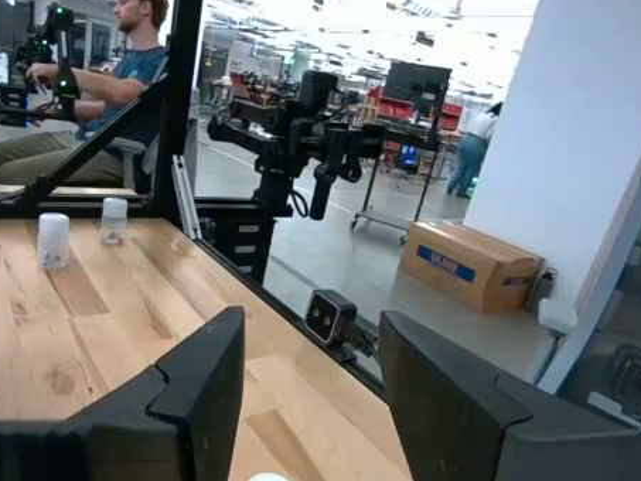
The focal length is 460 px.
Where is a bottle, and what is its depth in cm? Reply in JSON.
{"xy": [54, 221], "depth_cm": 54.1}
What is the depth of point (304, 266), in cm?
273.4
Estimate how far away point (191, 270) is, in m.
0.611
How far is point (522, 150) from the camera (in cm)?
276.2
